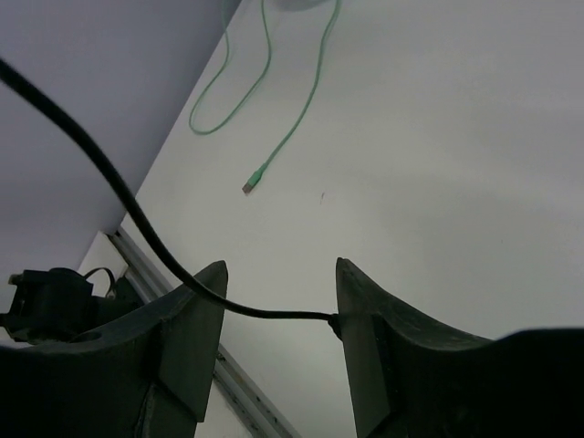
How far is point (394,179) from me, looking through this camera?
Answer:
It's roughly 12.4 inches from the lens.
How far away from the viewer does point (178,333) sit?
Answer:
It's roughly 3.3 inches from the lens.
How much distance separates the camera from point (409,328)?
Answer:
Point (409,328) sits about 3.0 inches away.
